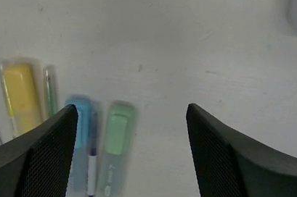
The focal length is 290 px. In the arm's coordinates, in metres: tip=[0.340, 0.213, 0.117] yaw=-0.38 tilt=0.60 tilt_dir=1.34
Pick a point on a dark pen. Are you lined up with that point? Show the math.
Dark pen: pixel (91, 174)
Where the gripper would land if lowered vertically: (146, 56)
Offset right in the picture ≈ -0.056 m
Offset up in the picture ≈ -0.127 m
Picture right, in the arm's axes = (cos(yaw), sin(yaw)) = (cos(-0.38), sin(-0.38)) = (0.929, -0.371)
Picture up, in the arm's axes = (-sin(yaw), cos(yaw)) = (0.371, 0.929)
Move = offset right × picture right + offset up × picture up = -0.056 × (0.929, -0.371) + (-0.127) × (0.371, 0.929) = (-0.099, -0.097) m
Goal = tip + move = (0.340, 0.213) + (-0.099, -0.097) = (0.241, 0.116) m
Distance to move = √((-0.099)² + (-0.097)²) = 0.139 m
Lined up (within 0.02 m)? 0.139 ≥ 0.02, so no
